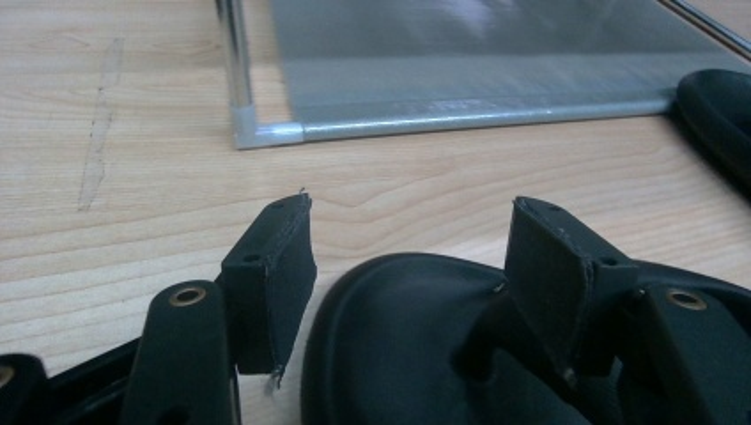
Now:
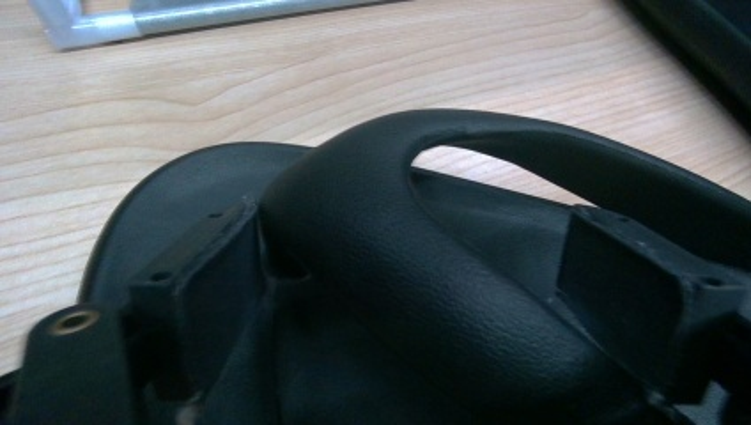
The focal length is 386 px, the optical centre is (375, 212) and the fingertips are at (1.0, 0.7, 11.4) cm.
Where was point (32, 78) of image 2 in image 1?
[217, 172]
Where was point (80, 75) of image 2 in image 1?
[254, 172]
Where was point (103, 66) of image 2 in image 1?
[272, 165]
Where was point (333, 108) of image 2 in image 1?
[466, 220]
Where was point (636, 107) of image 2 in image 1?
[718, 238]
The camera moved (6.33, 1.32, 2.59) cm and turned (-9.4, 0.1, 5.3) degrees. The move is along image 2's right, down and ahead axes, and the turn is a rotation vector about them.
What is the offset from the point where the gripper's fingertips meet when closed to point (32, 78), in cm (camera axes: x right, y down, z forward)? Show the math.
In image 1: (217, 172)
Lens distortion: small
With the camera's turn undone = (217, 172) rotated by (9.4, -0.1, -5.3) degrees = (206, 122)
Disparity in x = 206 - 32 = 174 px
Pixels from centre = 206 - 375 = -169 px
Depth = (focal length × move right - pixels from centre × move ahead) / disparity = (386 × 6.33 - (-169) × 2.59) / 174 = (2443.38 - (-437.71)) / 174 = 2881.09 / 174 = 16.6 cm
Right of the camera ≈ -14.9 cm
Down from the camera ≈ -5.8 cm
Offset = (right, down, depth) - fingertips = (-14.9, -5.8, 16.6) - (1.0, 0.7, 11.4) = (-15.9, -6.5, 5.2) cm
Between the fingers? no
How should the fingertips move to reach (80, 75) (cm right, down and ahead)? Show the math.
In image 1: (254, 172)
Lens distortion: small
With the camera's turn undone = (254, 172) rotated by (9.4, -0.1, -5.3) degrees = (244, 118)
Disparity in x = 244 - 80 = 164 px
Pixels from centre = 244 - 375 = -131 px
Depth = (focal length × move right - pixels from centre × move ahead) / disparity = (386 × 6.33 - (-131) × 2.59) / 164 = (2443.38 - (-339.29)) / 164 = 2782.67 / 164 = 17.0 cm
Right of the camera ≈ -13.2 cm
Down from the camera ≈ -6.1 cm
Offset = (right, down, depth) - fingertips = (-13.2, -6.1, 17.0) - (1.0, 0.7, 11.4) = (-14.2, -6.8, 5.6) cm
Between the fingers? no
